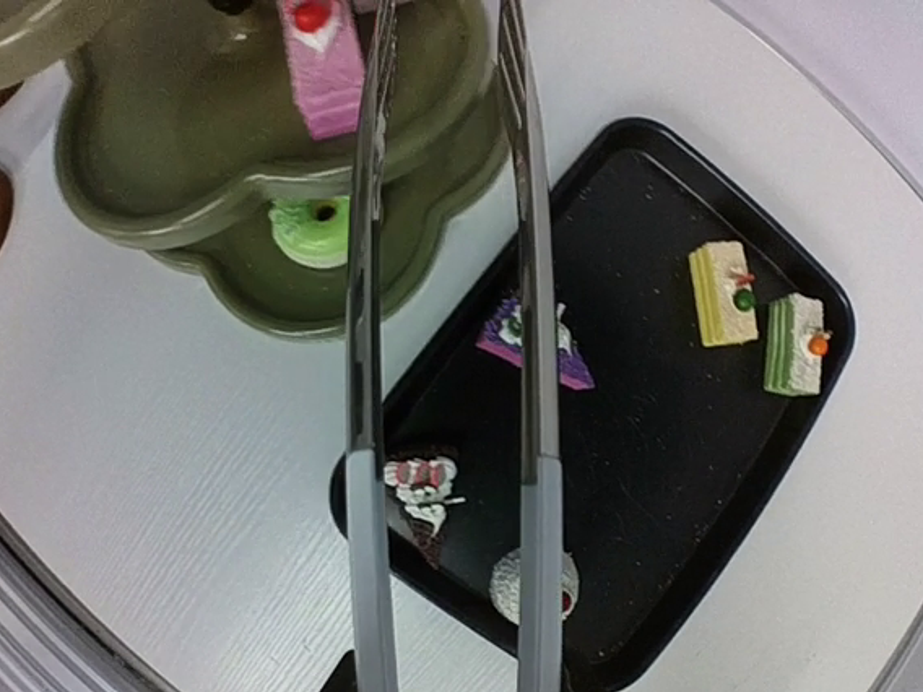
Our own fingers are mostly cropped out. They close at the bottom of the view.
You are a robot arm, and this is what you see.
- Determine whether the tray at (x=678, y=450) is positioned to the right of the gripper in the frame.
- Yes.
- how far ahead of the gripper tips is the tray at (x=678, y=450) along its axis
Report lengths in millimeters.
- About 238 millimeters along the axis.
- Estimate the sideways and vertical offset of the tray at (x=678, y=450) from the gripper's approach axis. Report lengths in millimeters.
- The gripper should go 145 millimeters right and 105 millimeters down.
